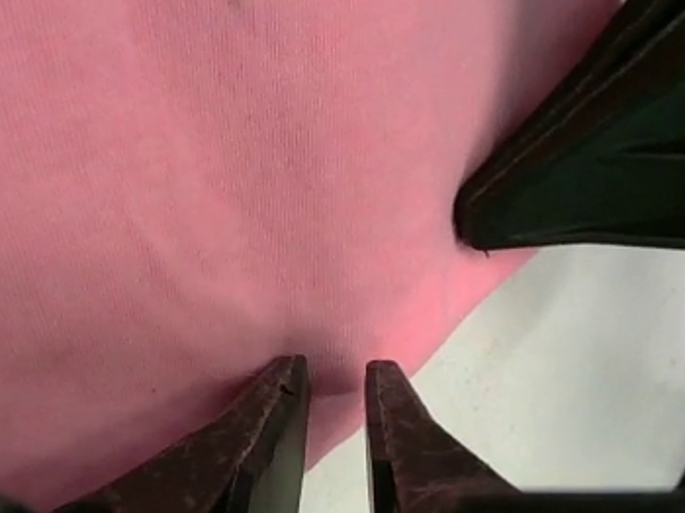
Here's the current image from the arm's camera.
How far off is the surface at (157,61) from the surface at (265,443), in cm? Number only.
5.9

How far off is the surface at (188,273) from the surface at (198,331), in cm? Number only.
1.1

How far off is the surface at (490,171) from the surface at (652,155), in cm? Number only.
3.7

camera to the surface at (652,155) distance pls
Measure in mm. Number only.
172

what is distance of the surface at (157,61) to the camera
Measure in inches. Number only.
4.6

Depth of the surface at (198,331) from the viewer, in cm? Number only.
13.3

